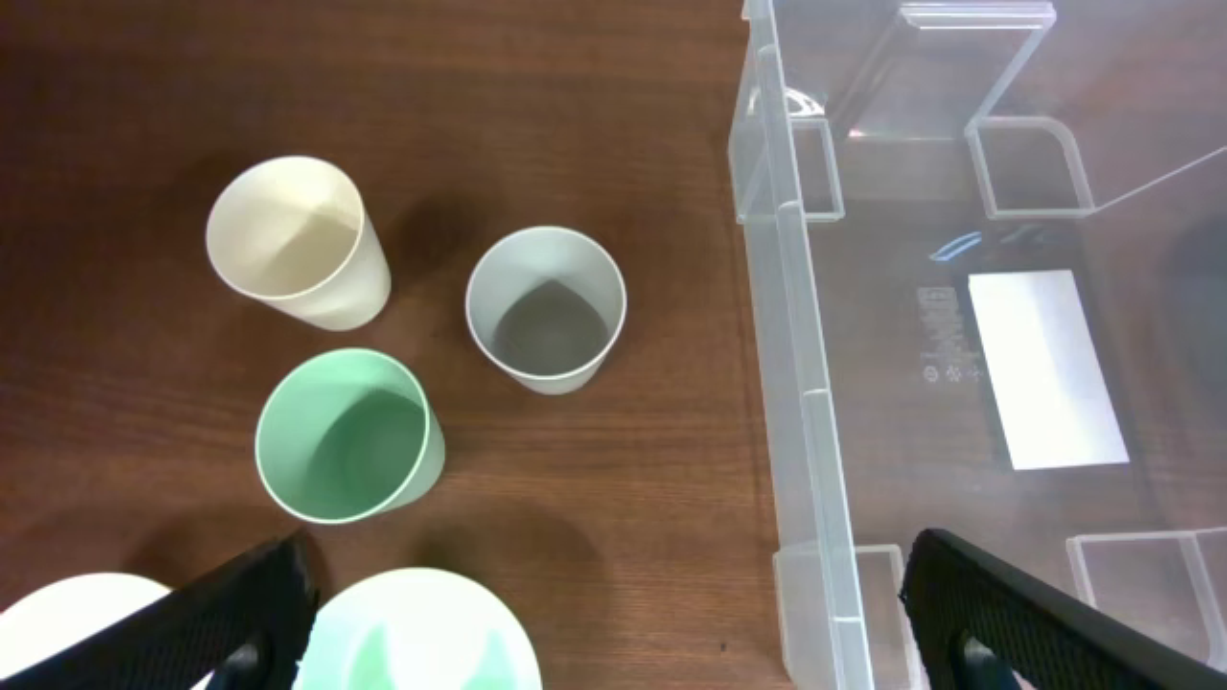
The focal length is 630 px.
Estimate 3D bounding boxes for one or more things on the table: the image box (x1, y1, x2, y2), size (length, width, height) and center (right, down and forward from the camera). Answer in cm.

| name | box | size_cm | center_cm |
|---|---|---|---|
| green cup | [255, 349, 445, 523] | [8.2, 7.4, 8.5] | [-12.1, 4.9, 31.6] |

